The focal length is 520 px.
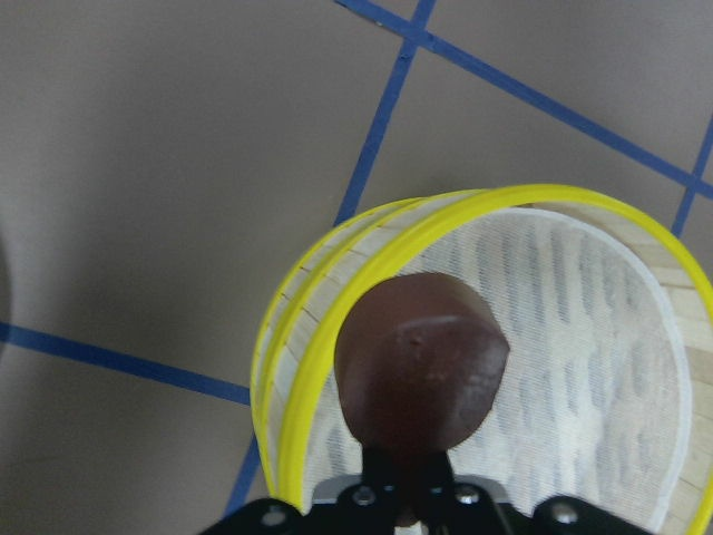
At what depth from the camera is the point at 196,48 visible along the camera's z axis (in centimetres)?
28.1

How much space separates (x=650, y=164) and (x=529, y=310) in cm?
19.9

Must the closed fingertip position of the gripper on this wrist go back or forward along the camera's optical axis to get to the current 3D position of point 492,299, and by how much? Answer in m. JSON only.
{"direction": "forward", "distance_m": 0.083}

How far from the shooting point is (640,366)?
10.66 inches

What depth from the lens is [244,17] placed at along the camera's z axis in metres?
0.286

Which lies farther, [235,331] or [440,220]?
[235,331]

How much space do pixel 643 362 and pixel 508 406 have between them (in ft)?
0.262

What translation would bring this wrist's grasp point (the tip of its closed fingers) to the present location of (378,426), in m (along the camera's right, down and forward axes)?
(-0.008, -0.018, -0.031)

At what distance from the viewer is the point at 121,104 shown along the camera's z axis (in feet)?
0.895

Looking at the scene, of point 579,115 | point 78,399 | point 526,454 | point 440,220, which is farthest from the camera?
point 579,115

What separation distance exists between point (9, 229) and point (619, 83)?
0.388 meters

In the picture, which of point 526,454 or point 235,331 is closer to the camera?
point 526,454

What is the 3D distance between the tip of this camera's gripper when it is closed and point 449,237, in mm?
104

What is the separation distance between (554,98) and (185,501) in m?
0.343

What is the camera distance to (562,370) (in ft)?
0.851

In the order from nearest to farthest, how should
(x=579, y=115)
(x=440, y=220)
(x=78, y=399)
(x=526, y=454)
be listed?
(x=440, y=220) → (x=526, y=454) → (x=78, y=399) → (x=579, y=115)

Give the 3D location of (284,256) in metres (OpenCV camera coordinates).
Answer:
(-0.045, -0.006, 0.304)

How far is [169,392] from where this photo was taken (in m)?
0.292

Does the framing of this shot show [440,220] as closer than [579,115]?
Yes

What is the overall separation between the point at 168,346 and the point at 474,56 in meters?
0.255

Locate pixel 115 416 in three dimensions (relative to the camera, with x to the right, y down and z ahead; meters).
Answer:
(-0.137, 0.083, 0.286)

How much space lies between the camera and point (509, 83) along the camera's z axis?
1.097 feet

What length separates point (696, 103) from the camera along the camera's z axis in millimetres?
378

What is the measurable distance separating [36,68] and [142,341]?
0.151 metres

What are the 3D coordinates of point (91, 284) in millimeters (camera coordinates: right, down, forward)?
(-145, 10, 276)

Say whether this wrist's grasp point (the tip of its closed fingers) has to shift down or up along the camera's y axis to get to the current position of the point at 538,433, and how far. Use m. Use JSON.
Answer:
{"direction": "down", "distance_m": 0.026}

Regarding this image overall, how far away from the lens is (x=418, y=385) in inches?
4.89
